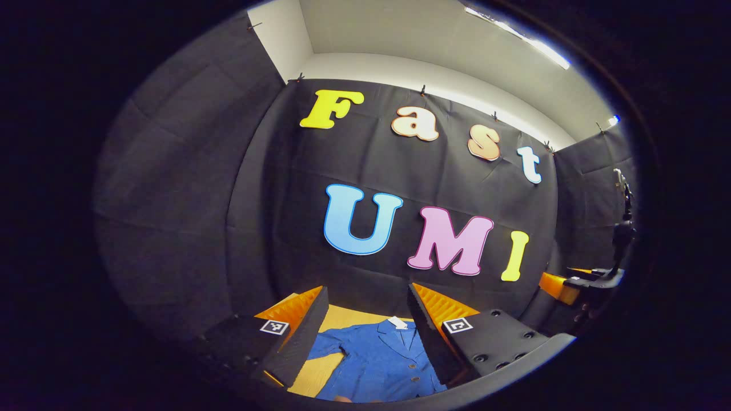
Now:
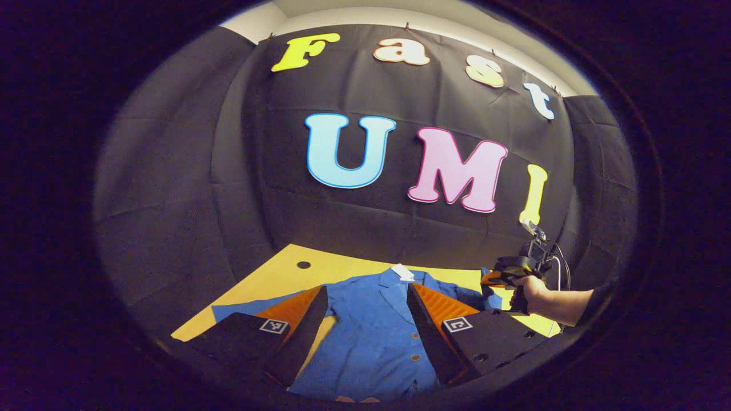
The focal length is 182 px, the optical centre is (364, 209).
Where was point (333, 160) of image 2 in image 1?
[346, 229]
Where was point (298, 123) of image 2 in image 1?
[319, 189]
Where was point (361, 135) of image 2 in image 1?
[373, 210]
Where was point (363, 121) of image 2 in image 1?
[376, 197]
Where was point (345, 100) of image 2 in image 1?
[363, 173]
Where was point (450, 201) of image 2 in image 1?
[442, 268]
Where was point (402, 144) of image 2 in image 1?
[406, 220]
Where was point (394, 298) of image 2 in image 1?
[392, 341]
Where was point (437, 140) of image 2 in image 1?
[435, 218]
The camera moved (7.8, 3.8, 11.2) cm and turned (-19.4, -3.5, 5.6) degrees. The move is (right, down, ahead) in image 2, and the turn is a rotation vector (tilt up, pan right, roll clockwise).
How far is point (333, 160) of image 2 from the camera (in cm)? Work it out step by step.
In image 1: (346, 229)
Lens distortion: too large to triangulate
Depth ~ 59.5 cm
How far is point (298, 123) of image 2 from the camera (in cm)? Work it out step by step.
In image 1: (319, 189)
Lens distortion: too large to triangulate
Depth ~ 56.7 cm
